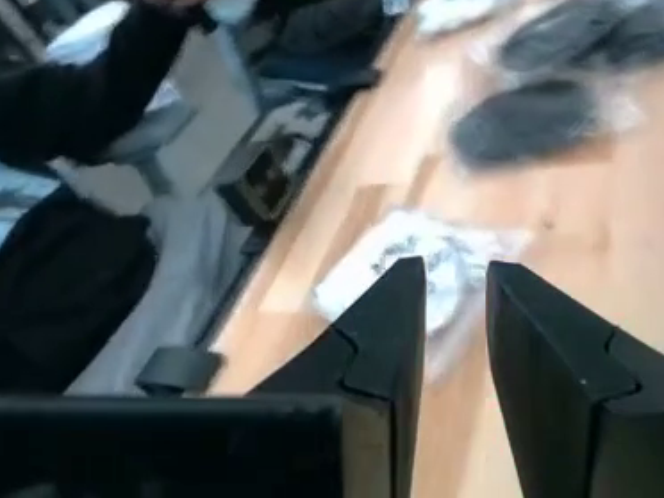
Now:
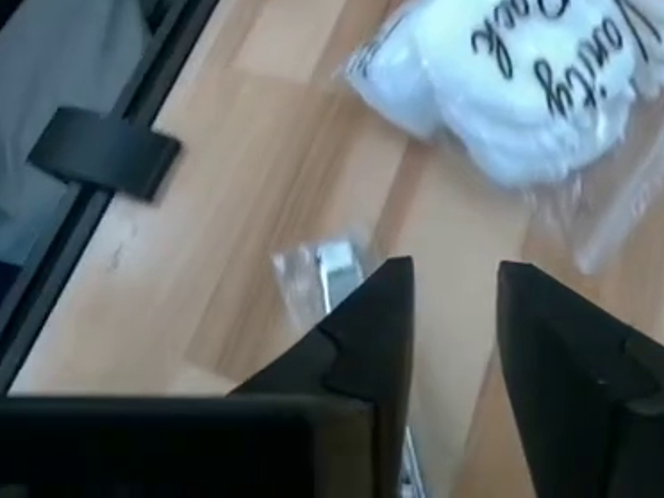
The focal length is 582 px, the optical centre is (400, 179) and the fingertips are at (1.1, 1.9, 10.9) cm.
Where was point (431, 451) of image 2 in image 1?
out of view
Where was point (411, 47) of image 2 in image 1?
[341, 278]
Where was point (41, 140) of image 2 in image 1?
[144, 369]
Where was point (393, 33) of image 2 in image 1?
[334, 273]
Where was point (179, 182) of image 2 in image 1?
[222, 380]
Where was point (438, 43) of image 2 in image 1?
[354, 274]
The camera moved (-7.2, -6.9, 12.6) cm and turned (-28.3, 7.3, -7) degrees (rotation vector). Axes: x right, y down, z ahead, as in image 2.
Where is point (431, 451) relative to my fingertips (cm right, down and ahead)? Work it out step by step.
Match in image 1: out of view, so can't triangulate
Depth ≈ 15.0 cm
Right of the camera = (x - centre x) * depth / focal length = (431 - 400) * 15.0 / 582 = 0.8 cm
Down from the camera = (y - centre y) * depth / focal length = (451 - 179) * 15.0 / 582 = 7.0 cm
From the fingertips = (right, down, depth) - fingertips = (0.8, 7.0, 15.0) - (1.1, 1.9, 10.9) = (-0.3, 5.1, 4.1) cm
If I closed now, would that point be between the fingertips? no
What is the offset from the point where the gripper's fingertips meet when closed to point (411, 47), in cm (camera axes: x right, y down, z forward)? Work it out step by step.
Match in image 1: (341, 278)
Lens distortion: small
Corrected for the turn = (341, 278) rotated by (28.3, -7.3, 7) degrees = (265, -32)
Disparity in x = 265 - 411 = -146 px
Pixels from centre = 265 - 400 = -135 px
Depth = (focal length * move right - pixels from centre * move ahead) / disparity = (582 * (-7.2) - (-135) * 12.6) / (-146) = (-4190.4 - (-1701)) / (-146) = -2489.4 / (-146) = 17.1 cm
Right of the camera = (x - centre x) * depth / focal length = (411 - 400) * 17.1 / 582 = 0.3 cm
Down from the camera = (y - centre y) * depth / focal length = (47 - 179) * 17.1 / 582 = -3.9 cm
From the fingertips = (right, down, depth) - fingertips = (0.3, -3.9, 17.1) - (1.1, 1.9, 10.9) = (-0.8, -5.8, 6.2) cm
If I closed now, would that point be between the fingertips? no
